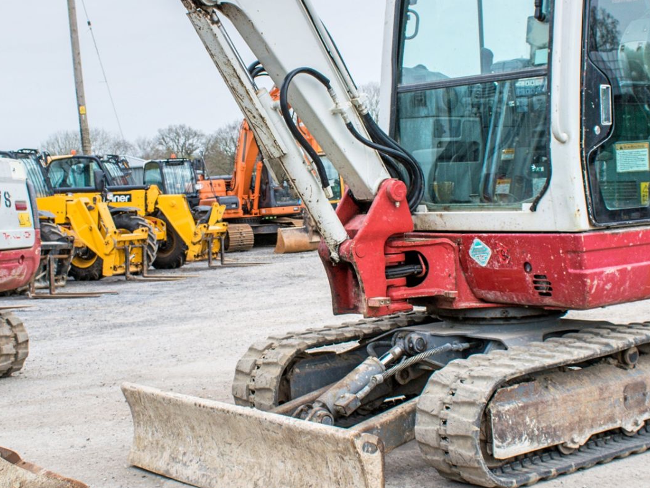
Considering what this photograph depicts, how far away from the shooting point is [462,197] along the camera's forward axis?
521cm

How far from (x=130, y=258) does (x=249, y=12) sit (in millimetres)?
11678

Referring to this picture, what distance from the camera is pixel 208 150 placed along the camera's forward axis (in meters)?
55.3

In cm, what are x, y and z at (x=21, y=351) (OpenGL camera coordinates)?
(-229, -82, -743)

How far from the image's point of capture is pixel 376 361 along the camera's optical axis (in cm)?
498

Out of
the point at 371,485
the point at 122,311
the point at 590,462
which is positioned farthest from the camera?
the point at 122,311

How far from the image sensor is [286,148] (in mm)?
4890

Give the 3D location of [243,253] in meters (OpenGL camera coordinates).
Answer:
(-1.79, -0.21, -21.79)

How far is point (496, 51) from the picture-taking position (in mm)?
5060

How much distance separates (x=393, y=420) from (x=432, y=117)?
65.7 inches

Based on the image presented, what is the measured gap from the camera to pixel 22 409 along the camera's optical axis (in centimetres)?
635

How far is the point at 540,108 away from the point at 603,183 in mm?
471

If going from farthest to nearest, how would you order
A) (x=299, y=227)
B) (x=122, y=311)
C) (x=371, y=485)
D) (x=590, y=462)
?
(x=299, y=227) > (x=122, y=311) > (x=590, y=462) > (x=371, y=485)

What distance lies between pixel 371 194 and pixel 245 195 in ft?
60.0

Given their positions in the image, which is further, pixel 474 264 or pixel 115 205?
pixel 115 205

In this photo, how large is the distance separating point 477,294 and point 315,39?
5.06ft

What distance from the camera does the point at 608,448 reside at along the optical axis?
4922mm

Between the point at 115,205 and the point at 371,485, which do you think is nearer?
the point at 371,485

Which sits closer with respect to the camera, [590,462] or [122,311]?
[590,462]

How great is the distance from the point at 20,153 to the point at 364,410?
42.6ft

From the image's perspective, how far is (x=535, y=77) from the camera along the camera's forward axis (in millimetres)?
4873

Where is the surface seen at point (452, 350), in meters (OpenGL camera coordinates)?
(0.64, -0.54, -5.13)

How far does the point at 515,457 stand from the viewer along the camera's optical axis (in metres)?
4.65
